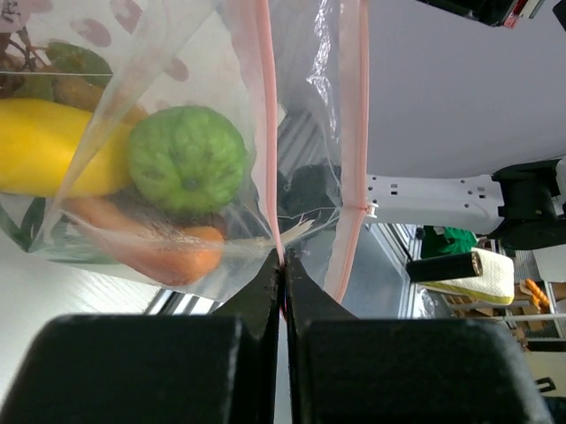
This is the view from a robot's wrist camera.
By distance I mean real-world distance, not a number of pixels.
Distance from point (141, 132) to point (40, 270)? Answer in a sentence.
I get 0.228 m.
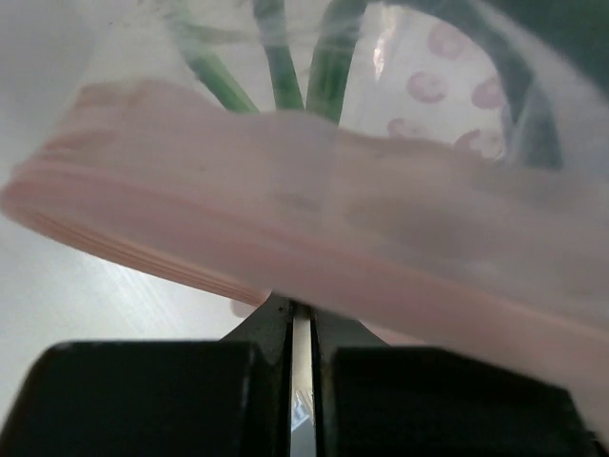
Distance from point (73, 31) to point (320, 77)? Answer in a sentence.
I get 0.199 m.
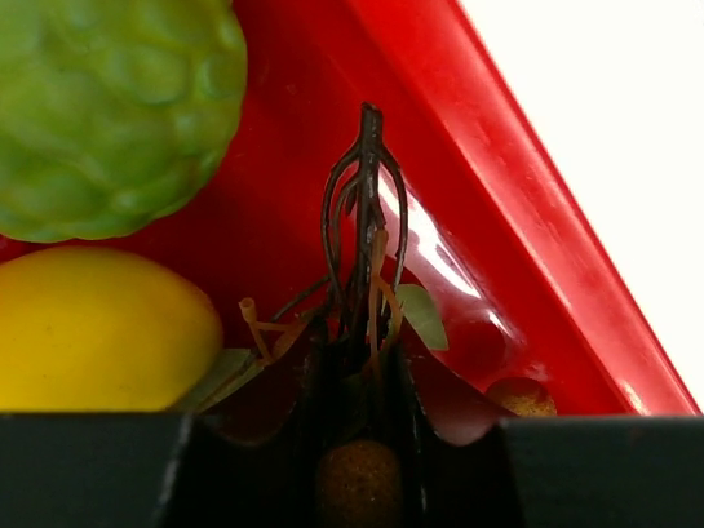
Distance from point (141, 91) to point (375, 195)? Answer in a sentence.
I get 0.056 m.
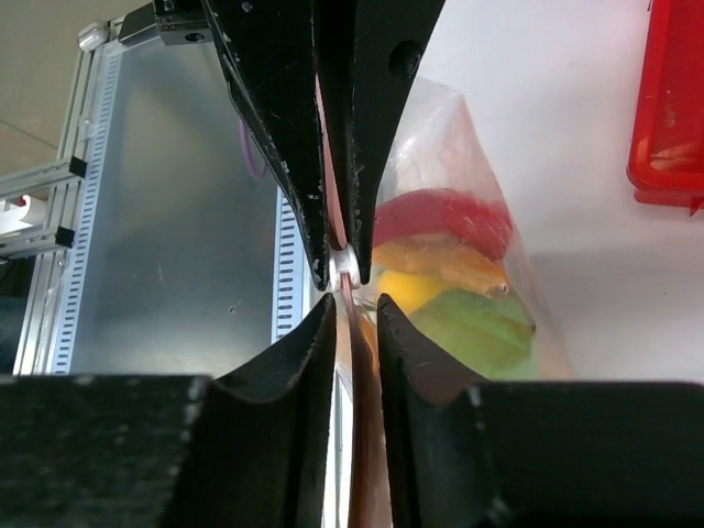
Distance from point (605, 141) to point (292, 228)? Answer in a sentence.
I get 0.350 m.
